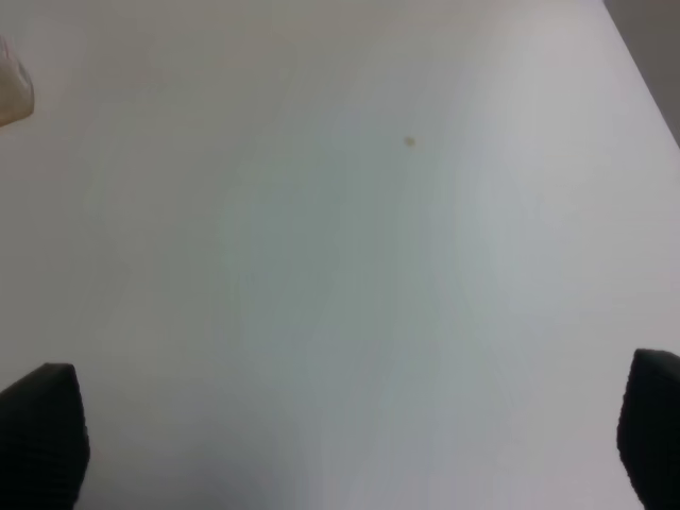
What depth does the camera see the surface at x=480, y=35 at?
0.512 m
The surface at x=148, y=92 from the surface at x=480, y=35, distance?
0.262 m
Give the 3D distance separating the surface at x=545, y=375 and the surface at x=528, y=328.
0.029 m
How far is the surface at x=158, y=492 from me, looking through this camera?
0.329 m
